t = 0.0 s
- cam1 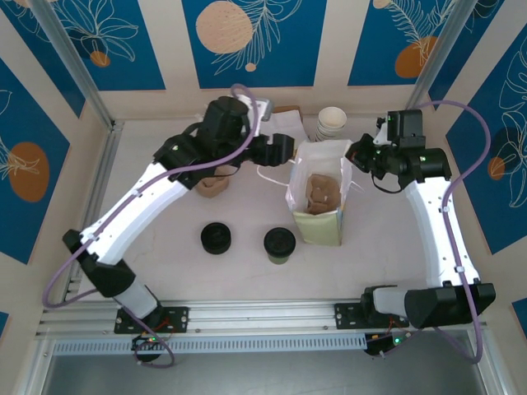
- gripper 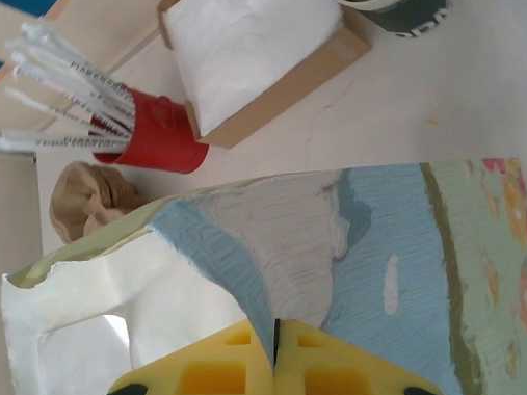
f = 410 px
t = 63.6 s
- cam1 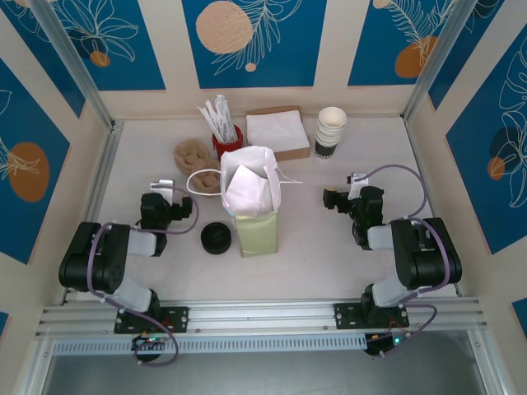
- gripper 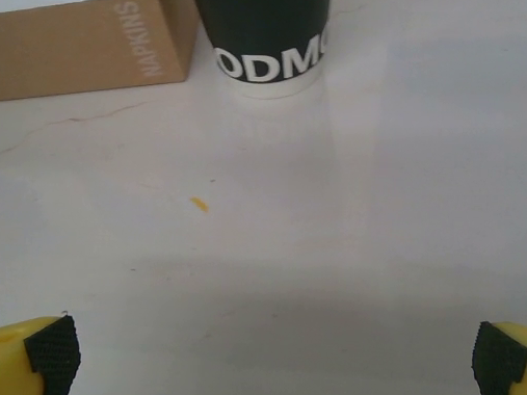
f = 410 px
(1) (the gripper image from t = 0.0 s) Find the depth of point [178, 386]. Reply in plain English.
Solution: About 65 mm.
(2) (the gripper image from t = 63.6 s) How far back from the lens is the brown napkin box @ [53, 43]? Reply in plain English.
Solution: Estimated at 235 mm.
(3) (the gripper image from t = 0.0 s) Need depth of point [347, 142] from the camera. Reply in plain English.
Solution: Roughly 412 mm.
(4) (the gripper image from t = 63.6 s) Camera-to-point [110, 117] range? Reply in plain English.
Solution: Estimated at 243 mm.
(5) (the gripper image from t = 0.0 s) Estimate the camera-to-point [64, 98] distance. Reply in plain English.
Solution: 775 mm.
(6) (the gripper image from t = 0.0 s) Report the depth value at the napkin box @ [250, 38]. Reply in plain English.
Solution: About 442 mm.
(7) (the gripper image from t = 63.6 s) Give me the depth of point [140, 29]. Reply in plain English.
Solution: Its depth is about 228 mm.
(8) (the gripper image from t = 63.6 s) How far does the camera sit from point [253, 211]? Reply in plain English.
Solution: Roughly 188 mm.
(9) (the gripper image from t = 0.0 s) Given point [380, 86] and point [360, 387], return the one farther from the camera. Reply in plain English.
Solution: Point [380, 86] is the farther one.
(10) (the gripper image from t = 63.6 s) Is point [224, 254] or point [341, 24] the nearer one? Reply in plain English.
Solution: The nearer one is point [224, 254].
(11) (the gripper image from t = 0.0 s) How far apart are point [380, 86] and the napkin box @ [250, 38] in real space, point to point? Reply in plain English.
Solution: I'd say 150 mm.
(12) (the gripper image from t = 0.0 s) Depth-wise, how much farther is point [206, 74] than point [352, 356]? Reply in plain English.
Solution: Looks like 407 mm.
